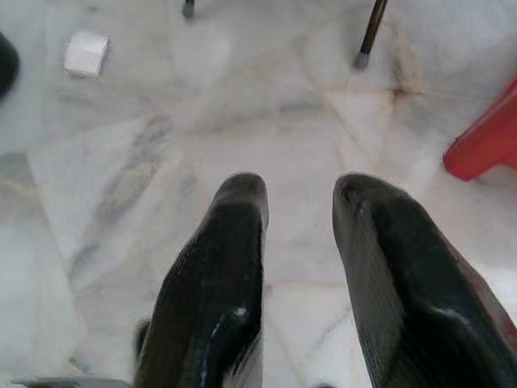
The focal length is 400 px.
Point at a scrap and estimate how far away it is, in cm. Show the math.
Pixel: (86, 53)
Opposite edges: (64, 51), (105, 57)
Size in the image = √((105 - 64)² + (57 - 51)²) = 41 px
Physical size ≈ 10.0 cm
Distance from the camera = focal length · physical size / size in the image = 400 · 10.0 / 41 = 97.6 cm
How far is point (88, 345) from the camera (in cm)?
73.6
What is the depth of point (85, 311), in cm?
75.6
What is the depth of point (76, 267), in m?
0.786
